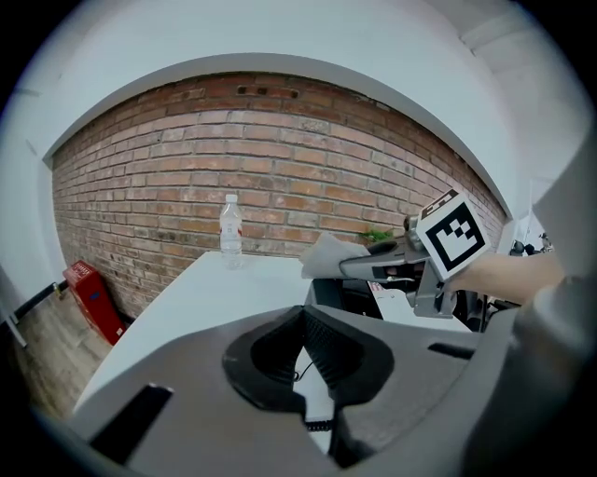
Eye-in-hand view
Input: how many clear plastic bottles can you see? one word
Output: One
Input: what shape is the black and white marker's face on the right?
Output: Roughly square
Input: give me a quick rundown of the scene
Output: A wide fisheye view looks over a gripper at a white table in front of a brick wall. A clear plastic bottle stands on the table, and on the right an arm reaches in with a second gripper device holding something pale and soft-looking. A red box sits on the floor to the left.
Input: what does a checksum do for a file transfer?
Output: It lets the receiver check whether the data was changed or corrupted along the way.
Input: What's the depth to the cloth seen at [326, 256]? Report lengths in mm. Digits only.
Output: 234
Input: Does the camera see the spot seen at [360, 293] from a shorter distance than the point at [248, 192]? Return a boolean.
Output: true
